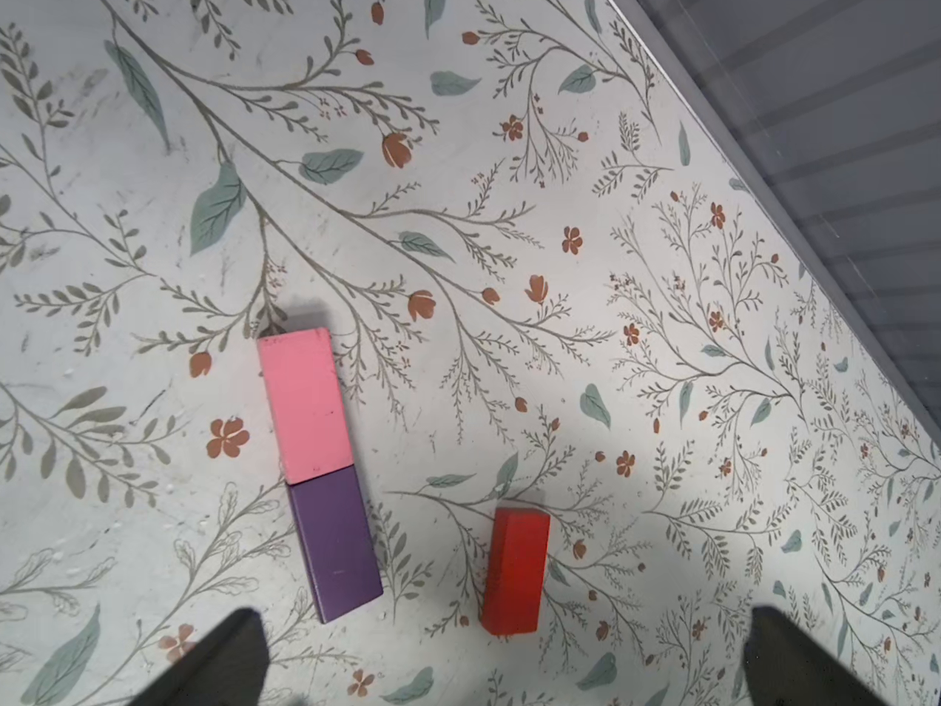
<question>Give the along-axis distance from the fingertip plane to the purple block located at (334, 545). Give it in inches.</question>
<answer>Estimated 3.8 inches.</answer>
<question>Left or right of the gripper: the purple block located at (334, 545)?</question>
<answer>Left, that's it.</answer>
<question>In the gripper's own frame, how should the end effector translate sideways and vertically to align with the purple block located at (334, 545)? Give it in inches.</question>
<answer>It's 2.9 inches left and 3.3 inches down in the gripper's frame.</answer>
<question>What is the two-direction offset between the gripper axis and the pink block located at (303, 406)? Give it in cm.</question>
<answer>In the end effector's frame, pointing the fingers straight at the pink block located at (303, 406) calls for a shift of 8.5 centimetres left and 2.9 centimetres down.</answer>
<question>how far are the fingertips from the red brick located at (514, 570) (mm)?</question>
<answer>Roughly 183 millimetres.</answer>
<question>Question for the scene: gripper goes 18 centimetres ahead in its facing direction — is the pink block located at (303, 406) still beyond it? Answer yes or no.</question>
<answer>No</answer>
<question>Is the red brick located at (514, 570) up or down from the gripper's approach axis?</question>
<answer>In the tool frame, the vertical direction toward the red brick located at (514, 570) is down.</answer>
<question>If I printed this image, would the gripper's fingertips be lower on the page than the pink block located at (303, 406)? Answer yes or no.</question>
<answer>Yes.</answer>
